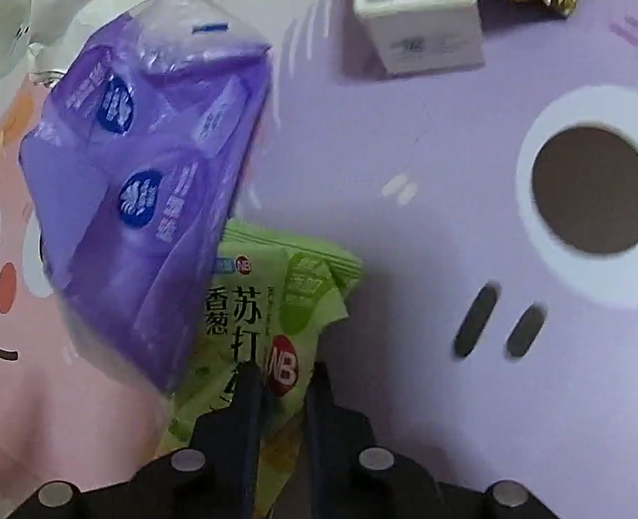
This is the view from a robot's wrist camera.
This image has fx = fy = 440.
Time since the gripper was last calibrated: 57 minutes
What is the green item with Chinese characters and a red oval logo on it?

It is a packet of snack crackers.

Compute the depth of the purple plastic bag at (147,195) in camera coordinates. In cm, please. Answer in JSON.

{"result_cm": 13.2}

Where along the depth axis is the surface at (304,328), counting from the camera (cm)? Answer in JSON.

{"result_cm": 11.1}

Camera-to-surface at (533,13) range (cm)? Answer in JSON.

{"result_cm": 12.0}

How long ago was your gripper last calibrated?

It was last calibrated 57 minutes ago.

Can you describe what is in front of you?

A purple plastic package and a green snack packet lie on a surface with a pink and lilac cartoon print. My black gripper fingers are at the bottom, by the green packet. Part of a white box and a few other partly visible items are along the top edge.

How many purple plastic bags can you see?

Just one.

